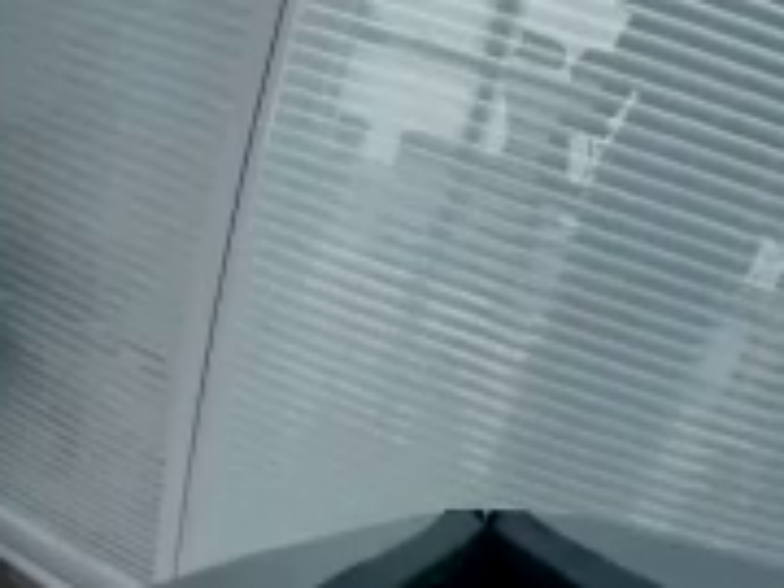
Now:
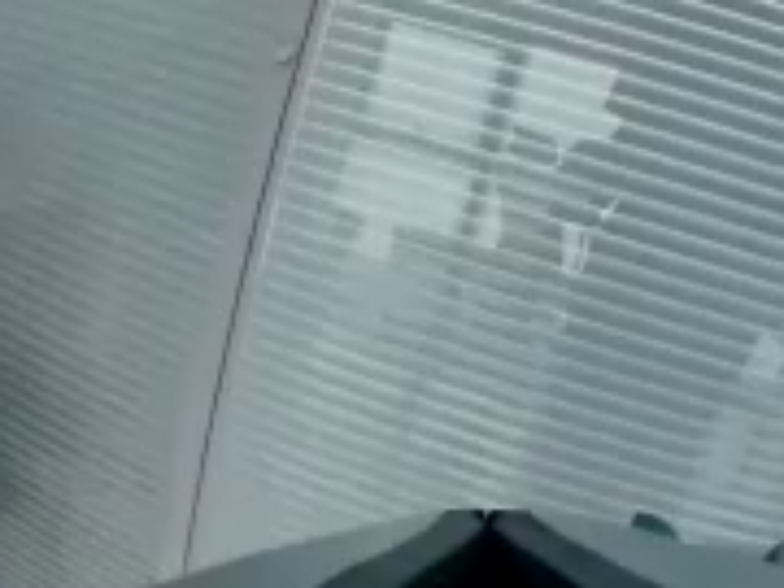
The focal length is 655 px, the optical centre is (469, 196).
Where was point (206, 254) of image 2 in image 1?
[209, 158]
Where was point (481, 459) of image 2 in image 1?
[486, 361]
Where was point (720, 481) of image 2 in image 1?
[718, 387]
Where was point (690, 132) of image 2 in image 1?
[696, 37]
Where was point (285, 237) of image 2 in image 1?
[288, 139]
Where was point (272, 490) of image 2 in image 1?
[273, 393]
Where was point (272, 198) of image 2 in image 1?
[275, 100]
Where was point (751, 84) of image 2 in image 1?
out of view
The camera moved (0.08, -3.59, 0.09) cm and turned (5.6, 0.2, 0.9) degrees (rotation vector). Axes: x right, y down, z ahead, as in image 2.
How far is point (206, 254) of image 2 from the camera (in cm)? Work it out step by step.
In image 1: (209, 158)
Lens distortion: too large to triangulate
Estimated depth ≈ 72.8 cm
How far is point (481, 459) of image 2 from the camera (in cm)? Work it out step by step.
In image 1: (486, 361)
Lens distortion: too large to triangulate
Estimated depth ≈ 68.5 cm
